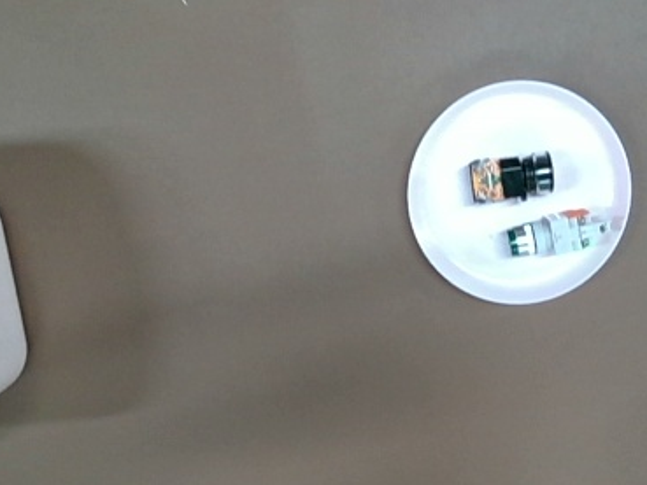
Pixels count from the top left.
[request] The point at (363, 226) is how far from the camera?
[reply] Approximately 0.594 m
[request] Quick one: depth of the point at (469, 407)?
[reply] Approximately 0.601 m
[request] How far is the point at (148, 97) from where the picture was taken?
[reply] Approximately 0.606 m
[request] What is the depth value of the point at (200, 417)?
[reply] Approximately 0.642 m
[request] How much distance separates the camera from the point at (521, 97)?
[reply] Approximately 0.552 m
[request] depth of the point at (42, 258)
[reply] Approximately 0.642 m
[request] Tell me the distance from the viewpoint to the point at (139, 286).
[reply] Approximately 0.632 m
